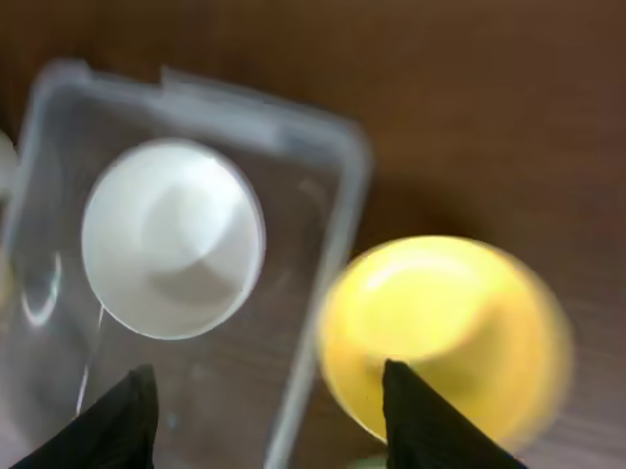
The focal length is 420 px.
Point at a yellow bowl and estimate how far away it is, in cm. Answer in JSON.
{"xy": [438, 305], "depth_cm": 26.5}
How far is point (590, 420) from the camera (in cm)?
24.3
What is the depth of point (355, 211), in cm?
28.2
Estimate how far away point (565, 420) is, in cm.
24.7
